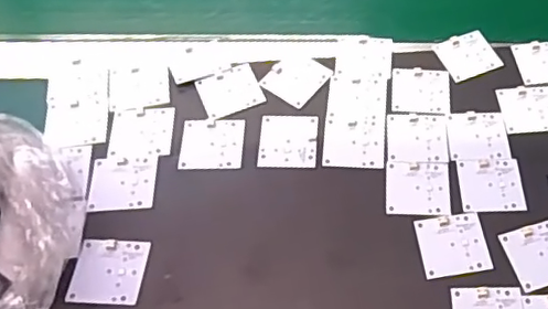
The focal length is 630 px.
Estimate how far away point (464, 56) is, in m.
0.558
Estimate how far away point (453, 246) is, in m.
0.454
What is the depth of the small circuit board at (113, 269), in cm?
43.9
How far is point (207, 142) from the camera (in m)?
0.498
